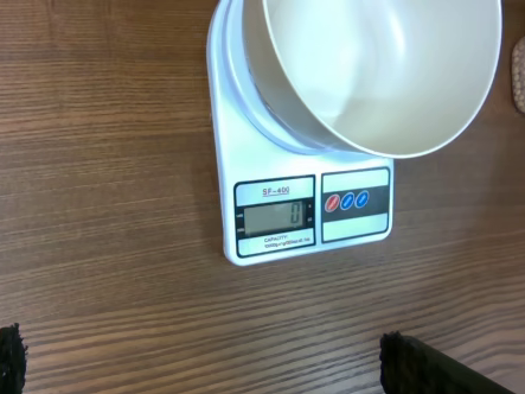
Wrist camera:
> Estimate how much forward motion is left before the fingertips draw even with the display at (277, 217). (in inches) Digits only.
7
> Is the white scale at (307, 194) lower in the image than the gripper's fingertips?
no
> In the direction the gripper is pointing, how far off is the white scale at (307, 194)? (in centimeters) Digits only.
20
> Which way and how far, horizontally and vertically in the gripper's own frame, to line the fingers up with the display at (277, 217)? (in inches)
right by 2, down by 2
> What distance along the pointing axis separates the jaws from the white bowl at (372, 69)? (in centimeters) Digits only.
23
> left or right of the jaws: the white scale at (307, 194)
right
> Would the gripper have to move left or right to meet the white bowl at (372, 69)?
right
